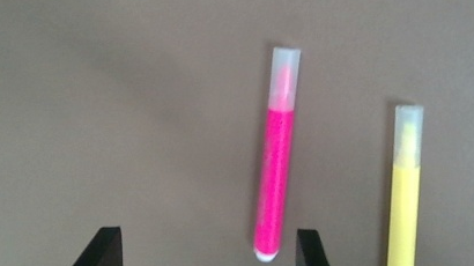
Moving the yellow pen at (408, 116) horizontally to reach the magenta pen at (286, 58): right or left? -> left
The direction from the yellow pen at (408, 116) to the magenta pen at (286, 58) in the image: down or up? -> up
